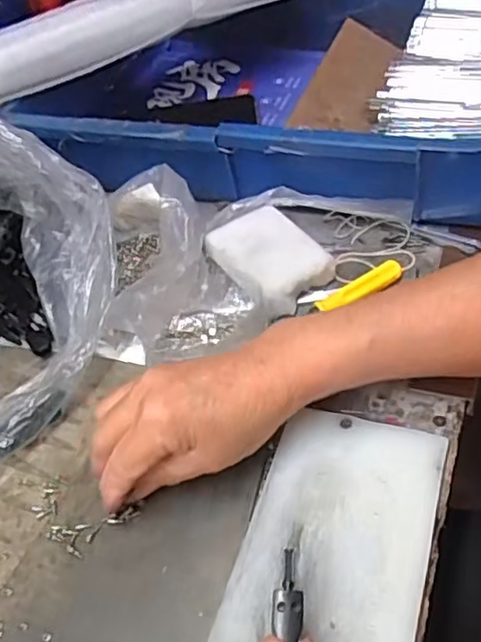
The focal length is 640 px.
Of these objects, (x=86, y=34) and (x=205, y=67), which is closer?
(x=86, y=34)

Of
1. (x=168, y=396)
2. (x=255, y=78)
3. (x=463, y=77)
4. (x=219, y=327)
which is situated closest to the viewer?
(x=168, y=396)

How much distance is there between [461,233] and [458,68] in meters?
0.15

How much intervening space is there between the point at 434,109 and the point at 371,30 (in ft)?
0.58

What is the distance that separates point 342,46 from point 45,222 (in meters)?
0.33

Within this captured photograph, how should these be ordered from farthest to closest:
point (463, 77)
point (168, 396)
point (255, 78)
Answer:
1. point (255, 78)
2. point (463, 77)
3. point (168, 396)

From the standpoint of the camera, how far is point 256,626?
294mm

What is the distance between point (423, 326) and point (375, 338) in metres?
0.03

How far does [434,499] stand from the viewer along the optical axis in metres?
0.33

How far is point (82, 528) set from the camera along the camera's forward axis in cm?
35.8

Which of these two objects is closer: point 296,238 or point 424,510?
point 424,510

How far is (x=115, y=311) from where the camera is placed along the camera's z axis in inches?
16.98

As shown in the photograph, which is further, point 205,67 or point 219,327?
point 205,67

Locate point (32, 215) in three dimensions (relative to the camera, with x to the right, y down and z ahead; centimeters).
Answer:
(-14.9, -7.6, 48.4)

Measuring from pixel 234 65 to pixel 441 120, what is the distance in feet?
0.90

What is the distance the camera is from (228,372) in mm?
329

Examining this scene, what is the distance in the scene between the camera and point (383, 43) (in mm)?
632

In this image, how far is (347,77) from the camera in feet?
1.90

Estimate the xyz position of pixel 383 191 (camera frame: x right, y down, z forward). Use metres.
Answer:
(0.106, -0.093, 0.463)

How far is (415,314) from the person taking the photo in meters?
0.33

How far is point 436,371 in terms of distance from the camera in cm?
34.4

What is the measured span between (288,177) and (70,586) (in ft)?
1.02

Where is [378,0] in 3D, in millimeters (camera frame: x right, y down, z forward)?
(134, -302, 613)
